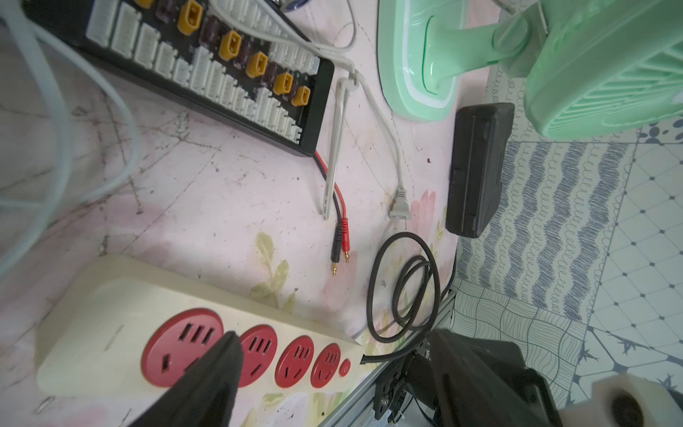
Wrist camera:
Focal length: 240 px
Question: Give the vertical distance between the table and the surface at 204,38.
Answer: Around 15 millimetres.

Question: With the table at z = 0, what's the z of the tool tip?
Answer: Around 102 millimetres.

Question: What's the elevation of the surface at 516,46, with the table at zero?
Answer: Around 106 millimetres.

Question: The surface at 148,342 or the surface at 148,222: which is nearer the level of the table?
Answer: The surface at 148,222.

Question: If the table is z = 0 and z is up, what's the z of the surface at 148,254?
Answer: Around 0 millimetres.

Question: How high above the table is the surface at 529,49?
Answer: Around 116 millimetres.

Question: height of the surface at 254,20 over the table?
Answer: Around 16 millimetres.

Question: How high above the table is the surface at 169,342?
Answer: Around 31 millimetres.

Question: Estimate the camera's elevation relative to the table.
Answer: Around 154 millimetres.

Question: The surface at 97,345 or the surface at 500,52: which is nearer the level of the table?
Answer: The surface at 97,345.

